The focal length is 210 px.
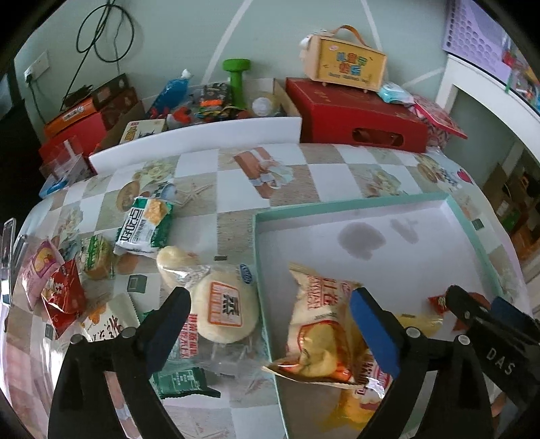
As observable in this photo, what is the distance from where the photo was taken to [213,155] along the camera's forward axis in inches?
11.02

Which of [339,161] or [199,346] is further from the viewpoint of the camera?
[339,161]

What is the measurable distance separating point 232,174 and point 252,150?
0.192 ft

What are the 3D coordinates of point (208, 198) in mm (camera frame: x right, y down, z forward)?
(-73, -40, 239)

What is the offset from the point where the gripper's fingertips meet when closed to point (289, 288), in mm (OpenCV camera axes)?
(18, 15, 50)

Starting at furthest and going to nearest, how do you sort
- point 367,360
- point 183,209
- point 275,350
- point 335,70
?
point 335,70 > point 183,209 > point 275,350 > point 367,360

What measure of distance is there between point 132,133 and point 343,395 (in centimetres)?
54.2

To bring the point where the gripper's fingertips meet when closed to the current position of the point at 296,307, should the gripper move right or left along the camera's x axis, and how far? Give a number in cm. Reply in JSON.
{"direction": "right", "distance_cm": 2.1}

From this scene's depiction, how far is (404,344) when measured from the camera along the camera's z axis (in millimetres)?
60

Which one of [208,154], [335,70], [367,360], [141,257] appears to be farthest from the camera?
[335,70]

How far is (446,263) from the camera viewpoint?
186mm

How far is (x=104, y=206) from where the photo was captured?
23.0cm

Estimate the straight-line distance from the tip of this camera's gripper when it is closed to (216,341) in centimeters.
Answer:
5.4

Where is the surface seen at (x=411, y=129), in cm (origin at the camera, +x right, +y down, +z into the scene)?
(34.0, -24.5, 36.5)

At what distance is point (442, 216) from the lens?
0.747ft

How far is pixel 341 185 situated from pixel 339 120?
0.622 ft

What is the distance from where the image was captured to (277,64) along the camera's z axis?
0.44 metres

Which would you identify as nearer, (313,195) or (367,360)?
(367,360)

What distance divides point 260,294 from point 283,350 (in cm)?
5.2

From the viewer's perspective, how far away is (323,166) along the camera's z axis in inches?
10.72

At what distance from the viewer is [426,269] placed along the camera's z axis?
0.604ft

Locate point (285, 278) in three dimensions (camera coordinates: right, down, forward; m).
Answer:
(0.015, 0.042, 0.186)

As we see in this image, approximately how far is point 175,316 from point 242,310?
0.06 meters

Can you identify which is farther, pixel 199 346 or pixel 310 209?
pixel 310 209

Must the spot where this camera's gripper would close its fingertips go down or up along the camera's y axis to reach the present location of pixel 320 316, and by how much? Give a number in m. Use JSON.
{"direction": "down", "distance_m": 0.020}

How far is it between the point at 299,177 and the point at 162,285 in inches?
8.03

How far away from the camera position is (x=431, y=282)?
0.573 feet
